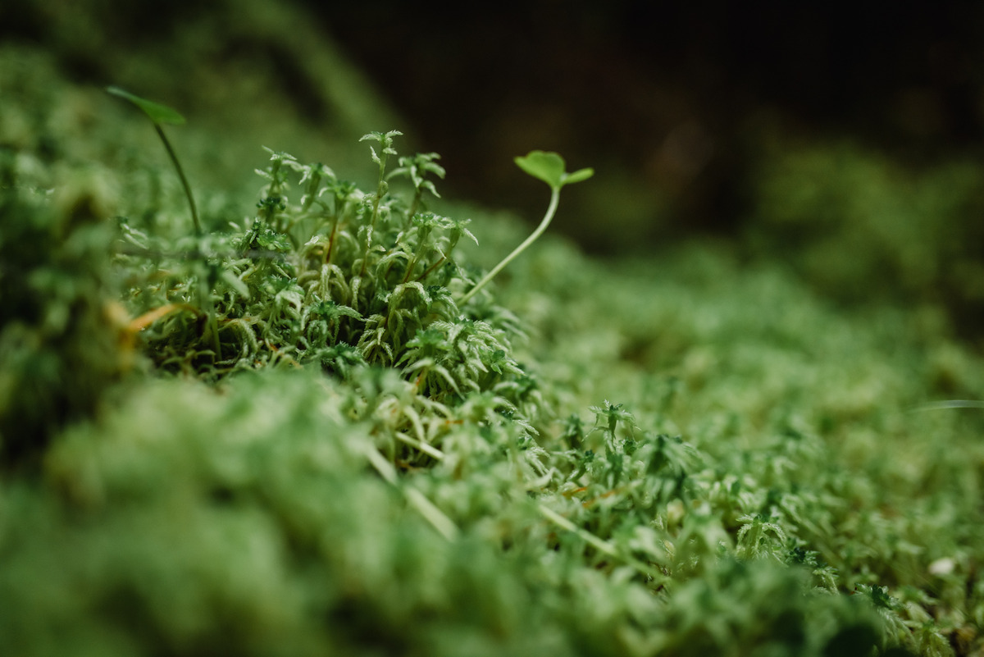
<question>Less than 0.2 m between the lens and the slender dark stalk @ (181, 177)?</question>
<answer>yes</answer>
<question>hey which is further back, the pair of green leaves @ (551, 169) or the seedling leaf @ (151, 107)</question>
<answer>the pair of green leaves</answer>
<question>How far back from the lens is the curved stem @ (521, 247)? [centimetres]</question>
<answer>14.7 cm</answer>
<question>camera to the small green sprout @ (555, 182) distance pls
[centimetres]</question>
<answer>14.9 cm</answer>
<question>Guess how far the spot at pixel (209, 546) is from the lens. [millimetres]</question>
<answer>82 mm</answer>
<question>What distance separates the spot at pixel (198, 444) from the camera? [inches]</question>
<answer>3.6 in</answer>
